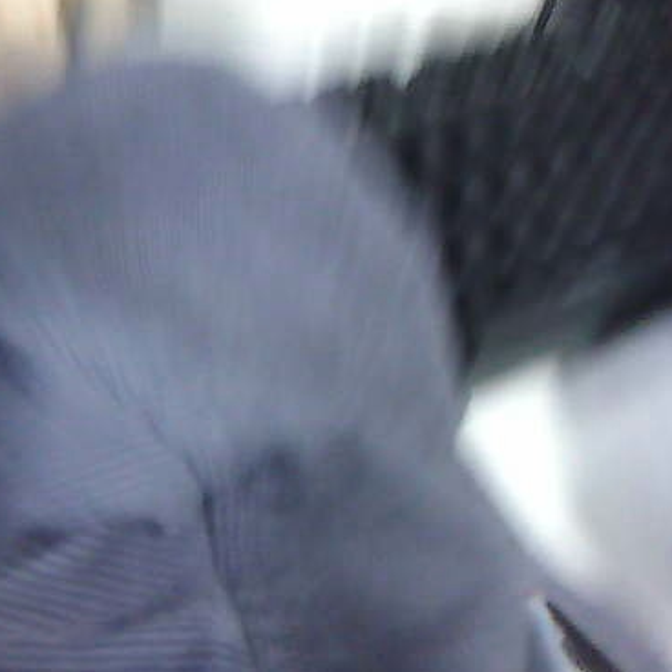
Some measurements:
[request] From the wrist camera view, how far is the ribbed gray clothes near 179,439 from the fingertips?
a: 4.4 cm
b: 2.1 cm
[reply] a
